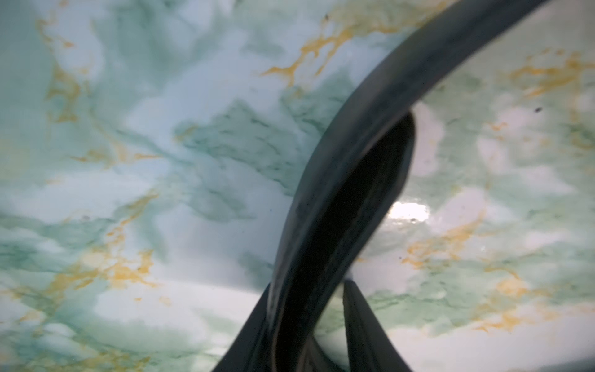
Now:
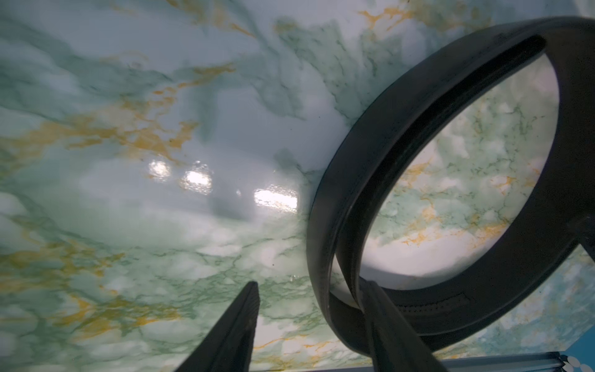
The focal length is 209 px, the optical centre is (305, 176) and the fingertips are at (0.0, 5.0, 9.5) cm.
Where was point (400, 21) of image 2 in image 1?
[335, 51]
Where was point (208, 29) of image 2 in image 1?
[119, 167]
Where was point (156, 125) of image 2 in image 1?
[122, 259]
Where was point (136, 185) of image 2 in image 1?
[132, 307]
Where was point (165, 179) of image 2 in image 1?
[150, 299]
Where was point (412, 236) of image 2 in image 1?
[492, 319]
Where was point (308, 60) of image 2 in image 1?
[228, 156]
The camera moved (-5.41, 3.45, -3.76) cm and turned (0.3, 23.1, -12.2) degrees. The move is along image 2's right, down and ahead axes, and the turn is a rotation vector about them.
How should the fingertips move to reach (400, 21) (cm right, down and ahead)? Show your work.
Same point in image 1: (335, 51)
Lens distortion: small
Without the rotation = (335, 51) rotated by (-0.3, -23.1, 12.2) degrees = (276, 53)
Parallax in x = 276 - 400 = -124 px
Pixels from centre = 276 - 305 = -29 px
Depth = (focal length * move right - pixels from centre * move ahead) / parallax = (209 * (-5.41) - (-29) * (-3.76)) / (-124) = (-1130.69 - 109.04) / (-124) = -1239.73 / (-124) = 10.0 cm
Right of the camera: about 4.5 cm
Down from the camera: about -6.9 cm
Offset = (right, down, depth) - fingertips = (4.5, -6.9, 10.0) - (0.0, 5.0, 9.5) = (4.5, -11.9, 0.5) cm
Between the fingers? no
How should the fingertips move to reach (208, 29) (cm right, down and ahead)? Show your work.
Same point in image 1: (119, 167)
Lens distortion: small
Without the rotation = (119, 167) rotated by (-0.3, -23.1, 12.2) degrees = (-123, 81)
Parallax in x = -123 - 208 = -331 px
Pixels from centre = -123 - 305 = -428 px
Depth = (focal length * move right - pixels from centre * move ahead) / parallax = (209 * (-5.41) - (-428) * (-3.76)) / (-331) = (-1130.69 - 1609.28) / (-331) = -2739.97 / (-331) = 8.3 cm
Right of the camera: about -3.9 cm
Down from the camera: about -5.5 cm
Offset = (right, down, depth) - fingertips = (-3.9, -5.5, 8.3) - (0.0, 5.0, 9.5) = (-3.9, -10.5, -1.2) cm
Between the fingers? no
